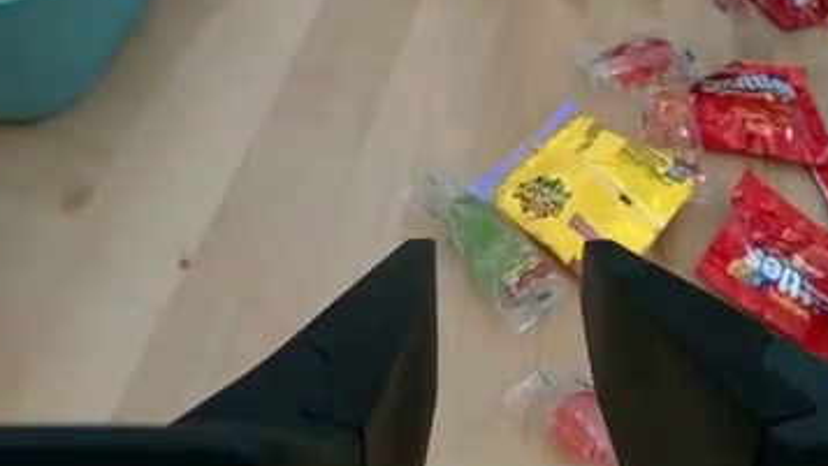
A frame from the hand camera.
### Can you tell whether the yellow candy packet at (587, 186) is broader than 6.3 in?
no

